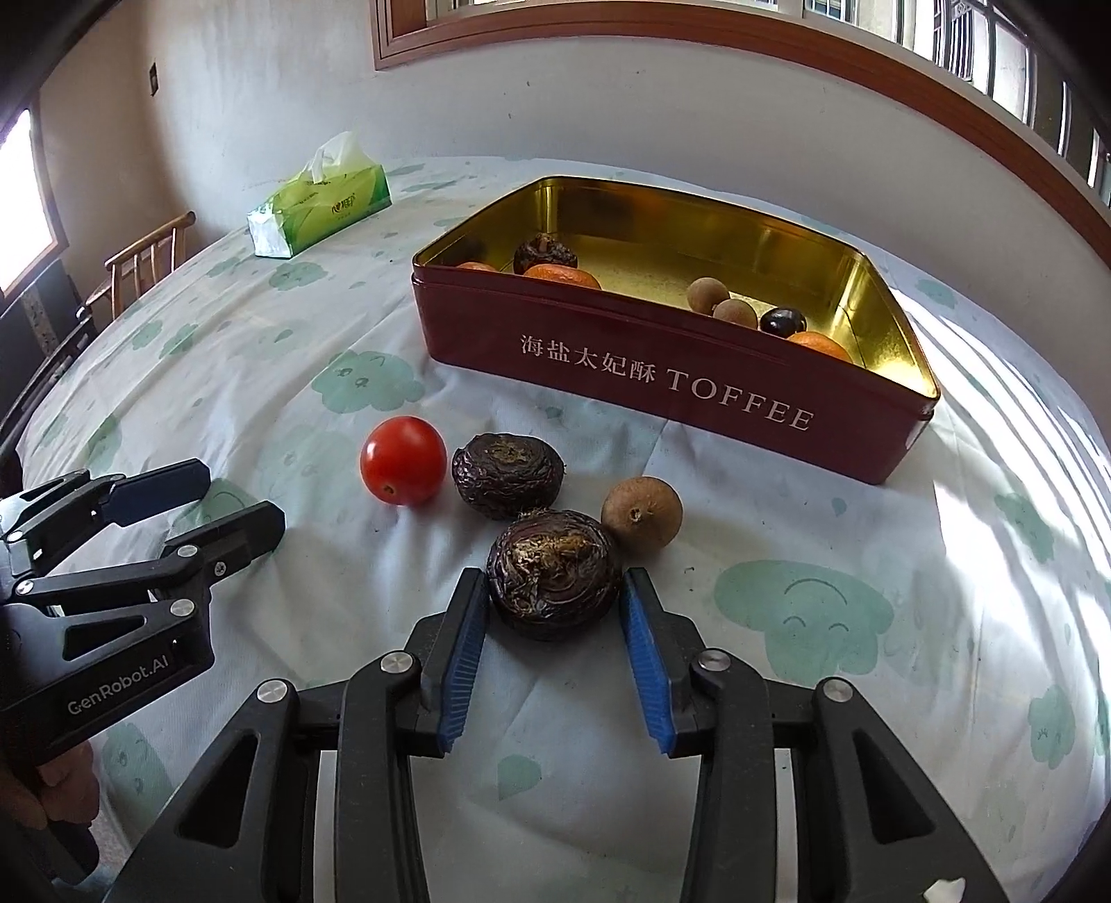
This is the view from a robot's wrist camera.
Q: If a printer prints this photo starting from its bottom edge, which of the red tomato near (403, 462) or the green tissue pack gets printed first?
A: the red tomato
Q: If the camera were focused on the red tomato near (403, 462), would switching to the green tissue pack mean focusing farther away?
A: yes
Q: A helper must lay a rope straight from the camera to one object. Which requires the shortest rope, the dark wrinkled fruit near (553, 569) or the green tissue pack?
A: the dark wrinkled fruit
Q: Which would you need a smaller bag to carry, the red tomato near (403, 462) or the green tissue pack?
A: the red tomato
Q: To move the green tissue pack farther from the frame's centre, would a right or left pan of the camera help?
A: right
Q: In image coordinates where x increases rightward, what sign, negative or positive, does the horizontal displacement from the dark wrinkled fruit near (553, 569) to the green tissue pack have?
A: negative
